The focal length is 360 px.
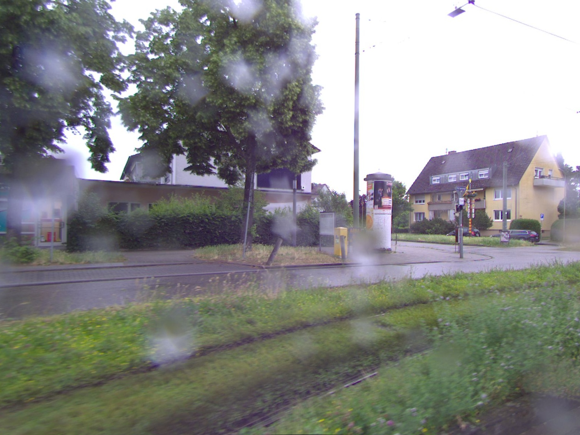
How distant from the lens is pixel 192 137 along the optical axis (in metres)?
13.3

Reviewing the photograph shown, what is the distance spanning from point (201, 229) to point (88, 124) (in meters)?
6.89

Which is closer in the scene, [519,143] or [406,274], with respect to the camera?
[406,274]

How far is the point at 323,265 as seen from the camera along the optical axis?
13.1m

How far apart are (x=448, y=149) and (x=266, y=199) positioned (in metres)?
49.0

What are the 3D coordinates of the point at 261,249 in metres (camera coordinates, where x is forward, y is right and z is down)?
(15.08, -1.18, 1.28)

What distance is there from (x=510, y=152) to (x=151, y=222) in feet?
161

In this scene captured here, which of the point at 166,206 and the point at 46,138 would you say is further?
the point at 166,206

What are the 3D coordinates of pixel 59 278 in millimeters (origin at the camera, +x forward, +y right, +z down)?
(9249, -5768, 1487)

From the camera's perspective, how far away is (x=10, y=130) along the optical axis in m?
11.2

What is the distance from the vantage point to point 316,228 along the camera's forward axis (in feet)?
72.1

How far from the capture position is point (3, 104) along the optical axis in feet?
39.5

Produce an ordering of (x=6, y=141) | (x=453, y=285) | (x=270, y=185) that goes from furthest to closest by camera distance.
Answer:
1. (x=270, y=185)
2. (x=6, y=141)
3. (x=453, y=285)

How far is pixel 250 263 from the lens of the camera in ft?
40.6

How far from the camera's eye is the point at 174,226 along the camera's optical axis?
18.4 metres

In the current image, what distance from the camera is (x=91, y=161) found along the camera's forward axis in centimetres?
1483

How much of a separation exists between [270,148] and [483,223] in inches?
1399

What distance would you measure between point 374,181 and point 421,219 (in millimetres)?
35715

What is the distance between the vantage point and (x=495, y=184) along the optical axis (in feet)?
153

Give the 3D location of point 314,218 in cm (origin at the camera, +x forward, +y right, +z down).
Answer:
(2177, 154, 7)

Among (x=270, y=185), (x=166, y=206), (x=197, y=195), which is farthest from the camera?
(x=270, y=185)

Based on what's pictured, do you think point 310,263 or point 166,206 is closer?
point 310,263

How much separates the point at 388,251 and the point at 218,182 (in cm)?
1243
